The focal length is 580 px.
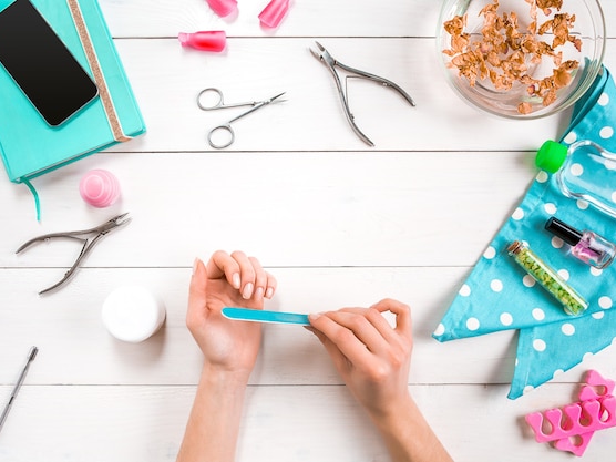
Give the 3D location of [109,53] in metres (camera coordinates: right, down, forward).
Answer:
(-0.31, -0.28, 0.91)

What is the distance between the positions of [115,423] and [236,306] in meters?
0.28

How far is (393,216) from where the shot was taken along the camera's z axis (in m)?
0.93

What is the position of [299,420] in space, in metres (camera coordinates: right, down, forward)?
(-0.01, 0.30, 0.92)

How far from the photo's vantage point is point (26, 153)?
0.91 m

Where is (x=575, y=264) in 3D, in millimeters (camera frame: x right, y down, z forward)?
(413, 51, 905)

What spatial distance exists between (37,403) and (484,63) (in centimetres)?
88

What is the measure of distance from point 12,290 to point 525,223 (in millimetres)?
820

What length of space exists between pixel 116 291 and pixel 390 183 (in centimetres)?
45

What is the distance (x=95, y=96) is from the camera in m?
0.90

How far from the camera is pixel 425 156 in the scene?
93 centimetres

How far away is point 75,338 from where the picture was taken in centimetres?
93

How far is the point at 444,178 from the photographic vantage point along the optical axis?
3.05 feet

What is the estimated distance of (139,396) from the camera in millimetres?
927

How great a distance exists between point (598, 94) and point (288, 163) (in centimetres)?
49

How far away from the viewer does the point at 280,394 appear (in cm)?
93

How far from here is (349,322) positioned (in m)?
0.78

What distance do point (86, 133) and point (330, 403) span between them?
0.57 meters
